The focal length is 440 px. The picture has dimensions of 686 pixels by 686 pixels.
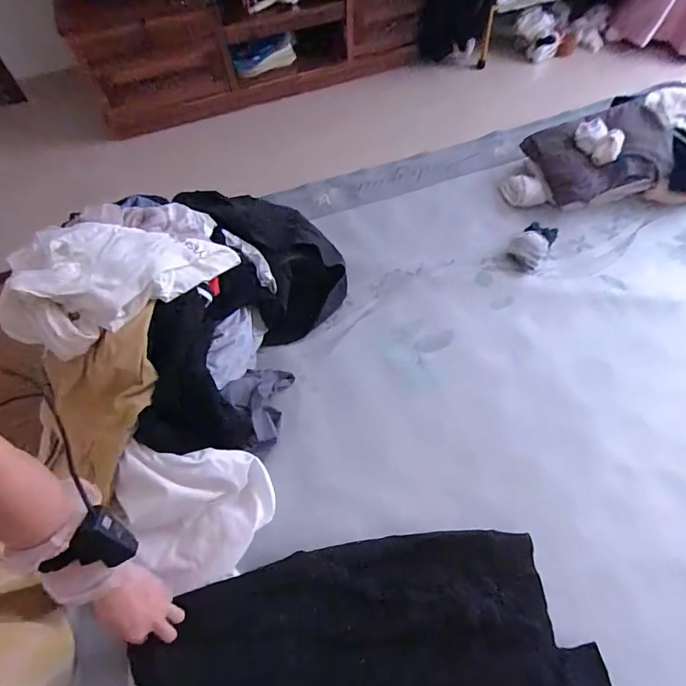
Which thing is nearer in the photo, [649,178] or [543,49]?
[649,178]

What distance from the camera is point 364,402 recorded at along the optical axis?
842 millimetres

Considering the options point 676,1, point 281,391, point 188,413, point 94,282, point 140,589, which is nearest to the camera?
point 140,589

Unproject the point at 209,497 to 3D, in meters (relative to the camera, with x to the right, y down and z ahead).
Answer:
(-0.211, 0.244, 0.689)

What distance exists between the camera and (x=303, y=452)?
0.80 m

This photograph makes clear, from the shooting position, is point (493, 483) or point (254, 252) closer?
point (493, 483)

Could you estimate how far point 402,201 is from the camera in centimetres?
108.8

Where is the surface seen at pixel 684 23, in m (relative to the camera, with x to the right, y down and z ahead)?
(1.432, -1.343, 1.876)

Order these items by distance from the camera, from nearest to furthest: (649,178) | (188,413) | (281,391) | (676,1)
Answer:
(188,413) → (281,391) → (649,178) → (676,1)

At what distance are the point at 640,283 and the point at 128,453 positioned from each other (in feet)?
3.47

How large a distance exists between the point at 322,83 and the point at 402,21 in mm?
418

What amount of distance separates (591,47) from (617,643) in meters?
2.40

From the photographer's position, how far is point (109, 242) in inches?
28.02

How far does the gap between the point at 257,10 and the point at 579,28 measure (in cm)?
142.5

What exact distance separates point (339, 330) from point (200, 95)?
140.6cm

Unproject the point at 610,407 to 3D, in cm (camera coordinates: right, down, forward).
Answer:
(47.9, 11.6, 78.9)

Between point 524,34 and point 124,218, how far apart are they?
2081 millimetres

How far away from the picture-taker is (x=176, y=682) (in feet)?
2.07

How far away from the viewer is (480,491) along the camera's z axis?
2.463 feet

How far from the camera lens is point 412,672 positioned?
64.0 centimetres

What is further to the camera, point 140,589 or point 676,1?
point 676,1

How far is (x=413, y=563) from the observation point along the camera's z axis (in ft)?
2.30

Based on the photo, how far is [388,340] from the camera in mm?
909
